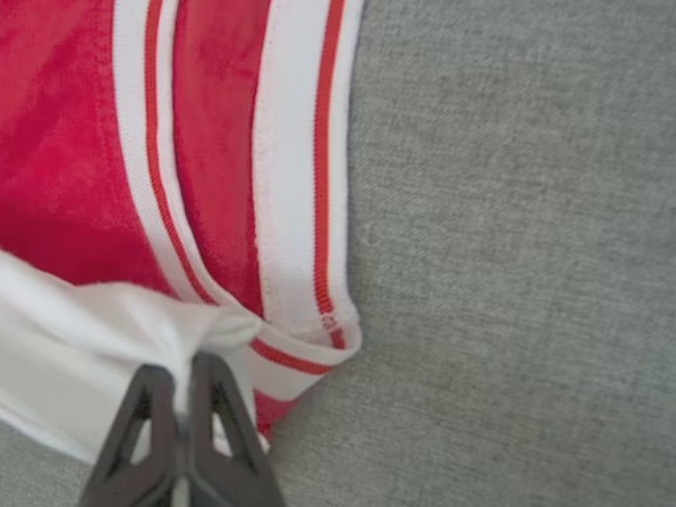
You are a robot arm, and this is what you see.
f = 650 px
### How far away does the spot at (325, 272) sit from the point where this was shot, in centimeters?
The depth is 15.9 cm.

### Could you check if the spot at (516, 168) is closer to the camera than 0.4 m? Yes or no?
yes

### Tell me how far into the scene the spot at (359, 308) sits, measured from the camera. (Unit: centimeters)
Its depth is about 15.8 cm.

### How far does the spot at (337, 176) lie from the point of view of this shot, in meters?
Its depth is about 0.159 m.

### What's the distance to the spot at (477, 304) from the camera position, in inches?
It's roughly 6.0 in from the lens.

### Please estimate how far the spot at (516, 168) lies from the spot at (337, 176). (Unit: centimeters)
About 3.8 cm, straight-line.

